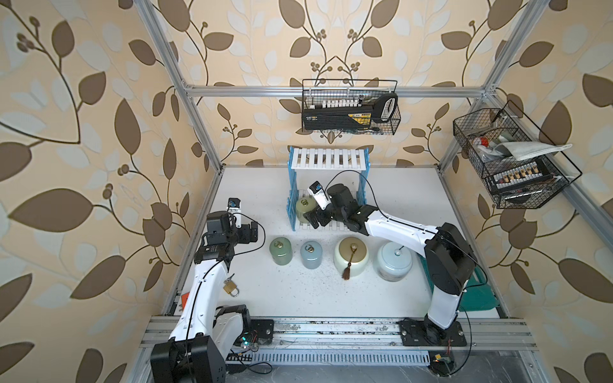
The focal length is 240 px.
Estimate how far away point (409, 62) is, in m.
0.862
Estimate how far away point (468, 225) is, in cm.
106.4
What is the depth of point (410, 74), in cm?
89.8
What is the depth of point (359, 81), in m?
0.910
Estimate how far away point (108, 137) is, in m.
0.646
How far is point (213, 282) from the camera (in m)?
0.506
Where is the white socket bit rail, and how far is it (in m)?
(326, 104), 0.845 m
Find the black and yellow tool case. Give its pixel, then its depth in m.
(383, 110), 0.884 m
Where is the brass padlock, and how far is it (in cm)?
(231, 285), 85.1 cm
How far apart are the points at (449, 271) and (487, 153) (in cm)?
49.9
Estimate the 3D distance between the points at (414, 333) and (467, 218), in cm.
59.9
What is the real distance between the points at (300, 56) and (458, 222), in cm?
93.4
